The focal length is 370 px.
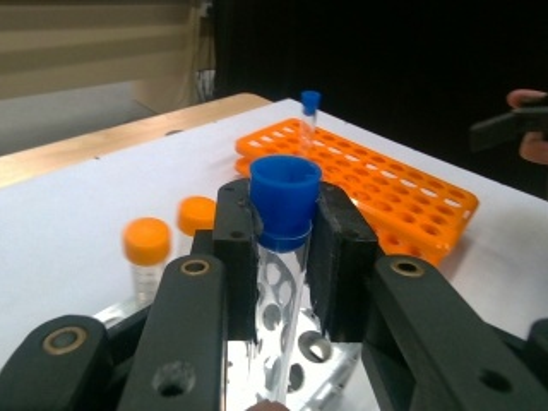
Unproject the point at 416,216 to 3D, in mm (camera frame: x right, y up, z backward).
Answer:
(130, -10, -355)

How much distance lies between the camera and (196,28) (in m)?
1.746

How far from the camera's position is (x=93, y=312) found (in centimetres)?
26.4

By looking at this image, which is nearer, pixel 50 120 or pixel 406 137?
pixel 406 137

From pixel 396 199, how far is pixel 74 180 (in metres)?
0.342

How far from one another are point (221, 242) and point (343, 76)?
1330 mm

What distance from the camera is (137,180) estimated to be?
1.355 feet

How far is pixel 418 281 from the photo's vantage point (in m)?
0.072

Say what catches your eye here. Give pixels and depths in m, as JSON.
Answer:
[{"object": "metal rack", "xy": [322, 367], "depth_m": 0.182}, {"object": "blue cap", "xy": [285, 192], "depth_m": 0.093}]

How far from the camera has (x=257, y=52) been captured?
1.485 meters

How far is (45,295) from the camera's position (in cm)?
26.7

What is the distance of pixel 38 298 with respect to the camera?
0.263 metres

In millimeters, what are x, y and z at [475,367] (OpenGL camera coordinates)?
(27, -22, -52)

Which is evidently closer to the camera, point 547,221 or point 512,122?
point 512,122

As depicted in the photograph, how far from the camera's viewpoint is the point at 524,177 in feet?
3.450
